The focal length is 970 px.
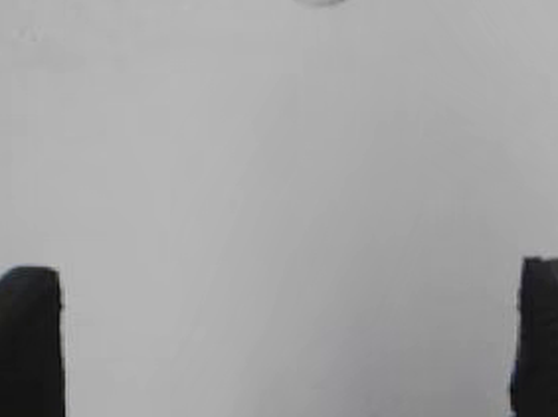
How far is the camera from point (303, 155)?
409 millimetres

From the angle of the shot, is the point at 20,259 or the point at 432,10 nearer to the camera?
the point at 20,259

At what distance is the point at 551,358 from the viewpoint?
107mm

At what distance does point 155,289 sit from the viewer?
0.384 metres

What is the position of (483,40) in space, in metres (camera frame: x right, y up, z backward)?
(0.093, 0.076, -0.432)

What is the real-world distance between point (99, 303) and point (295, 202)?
87 millimetres

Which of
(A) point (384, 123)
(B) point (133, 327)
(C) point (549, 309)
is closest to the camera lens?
(C) point (549, 309)

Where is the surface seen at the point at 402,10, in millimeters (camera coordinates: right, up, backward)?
(57, 91, -441)

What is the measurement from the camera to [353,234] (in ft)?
1.285

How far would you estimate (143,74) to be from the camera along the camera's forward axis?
0.430 m

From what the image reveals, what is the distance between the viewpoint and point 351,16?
441 millimetres

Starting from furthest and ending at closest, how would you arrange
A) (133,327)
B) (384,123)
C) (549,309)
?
(384,123)
(133,327)
(549,309)

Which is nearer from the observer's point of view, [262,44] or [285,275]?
[285,275]

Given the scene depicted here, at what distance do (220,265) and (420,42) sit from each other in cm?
13.8

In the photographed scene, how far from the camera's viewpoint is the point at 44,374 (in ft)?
0.374

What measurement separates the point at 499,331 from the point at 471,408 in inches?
1.25

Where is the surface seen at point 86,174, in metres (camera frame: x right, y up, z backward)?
(-0.081, 0.014, -0.408)

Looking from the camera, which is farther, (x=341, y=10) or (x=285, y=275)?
(x=341, y=10)

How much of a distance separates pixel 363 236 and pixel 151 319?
0.089 m

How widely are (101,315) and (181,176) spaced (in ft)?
0.216

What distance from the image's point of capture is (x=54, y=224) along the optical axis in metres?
0.398

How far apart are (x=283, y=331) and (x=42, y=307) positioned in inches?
10.49

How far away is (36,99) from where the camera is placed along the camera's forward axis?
0.426 m
